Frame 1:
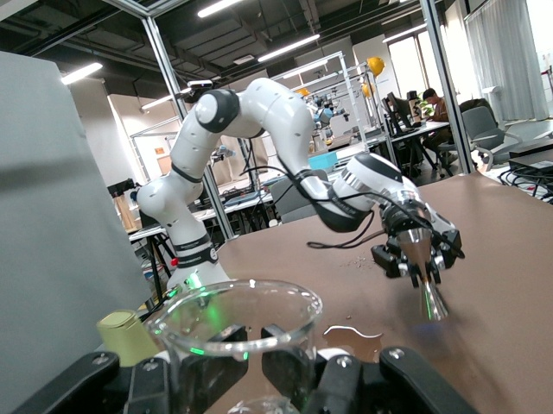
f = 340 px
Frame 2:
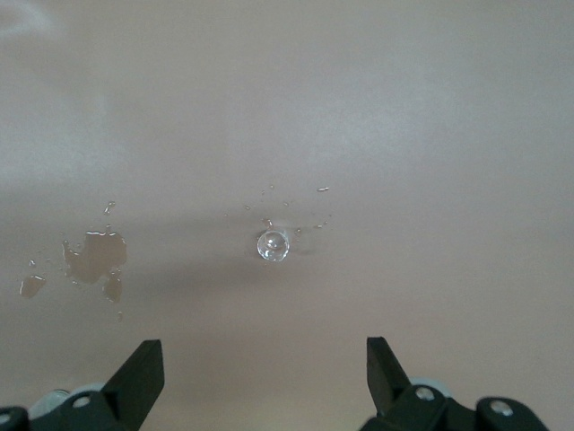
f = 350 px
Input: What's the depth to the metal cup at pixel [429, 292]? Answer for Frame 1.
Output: 55.6 cm
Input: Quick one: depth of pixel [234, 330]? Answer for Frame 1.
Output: 14.1 cm
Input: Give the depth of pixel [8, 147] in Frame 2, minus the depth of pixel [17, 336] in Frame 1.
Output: -61.3 cm
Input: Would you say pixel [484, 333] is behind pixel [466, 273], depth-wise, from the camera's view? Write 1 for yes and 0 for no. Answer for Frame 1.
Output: 0
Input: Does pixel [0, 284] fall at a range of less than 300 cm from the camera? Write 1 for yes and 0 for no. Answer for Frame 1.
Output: 1
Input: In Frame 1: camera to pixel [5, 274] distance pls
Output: 124.0 cm
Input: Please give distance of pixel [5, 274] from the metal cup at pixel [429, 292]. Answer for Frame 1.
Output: 145.1 cm
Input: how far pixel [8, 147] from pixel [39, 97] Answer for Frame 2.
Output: 10.8 cm
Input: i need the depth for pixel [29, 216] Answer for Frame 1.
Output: 138.8 cm
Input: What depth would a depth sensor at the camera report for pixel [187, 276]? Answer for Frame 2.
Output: 63.9 cm
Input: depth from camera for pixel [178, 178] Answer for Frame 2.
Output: 61.5 cm
